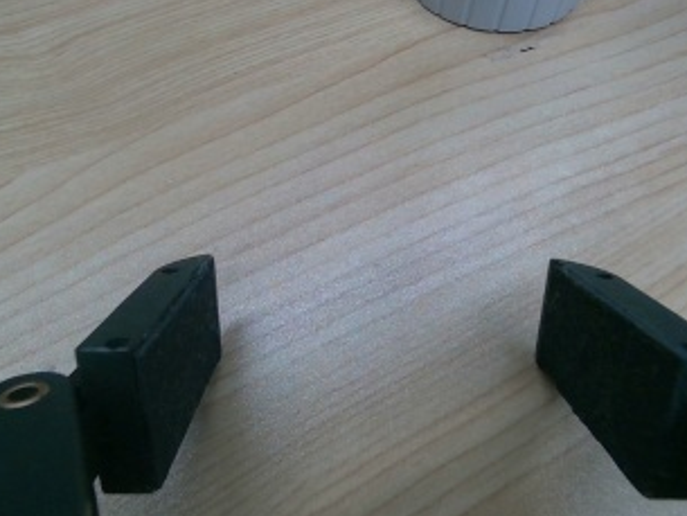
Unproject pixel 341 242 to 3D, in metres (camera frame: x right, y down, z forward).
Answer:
(-0.001, -0.004, 0.121)

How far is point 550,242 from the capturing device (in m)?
0.122

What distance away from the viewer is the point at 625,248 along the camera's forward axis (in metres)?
0.122

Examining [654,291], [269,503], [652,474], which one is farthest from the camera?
[654,291]

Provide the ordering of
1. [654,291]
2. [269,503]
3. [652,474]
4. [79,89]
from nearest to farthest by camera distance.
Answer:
[652,474] < [269,503] < [654,291] < [79,89]

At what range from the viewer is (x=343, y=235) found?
122 mm

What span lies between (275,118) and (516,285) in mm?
80

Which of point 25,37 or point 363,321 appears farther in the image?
point 25,37

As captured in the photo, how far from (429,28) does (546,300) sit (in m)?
0.109

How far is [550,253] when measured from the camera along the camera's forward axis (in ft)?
0.396

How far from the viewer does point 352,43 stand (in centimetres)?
15.7

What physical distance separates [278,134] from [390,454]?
0.089 metres

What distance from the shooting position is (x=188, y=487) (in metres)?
0.094

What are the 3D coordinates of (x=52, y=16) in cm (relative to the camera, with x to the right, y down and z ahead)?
(-9.7, -8.1, 16.1)

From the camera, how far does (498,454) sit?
98 millimetres

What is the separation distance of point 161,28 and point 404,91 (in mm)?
83

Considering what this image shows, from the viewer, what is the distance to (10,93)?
0.144 metres

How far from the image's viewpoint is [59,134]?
0.136 meters

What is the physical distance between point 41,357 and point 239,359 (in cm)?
4.4

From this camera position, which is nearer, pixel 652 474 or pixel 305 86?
pixel 652 474

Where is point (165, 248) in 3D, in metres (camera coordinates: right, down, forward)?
(-0.044, -0.002, 0.119)

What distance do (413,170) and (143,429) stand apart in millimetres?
95

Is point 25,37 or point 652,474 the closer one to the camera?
point 652,474
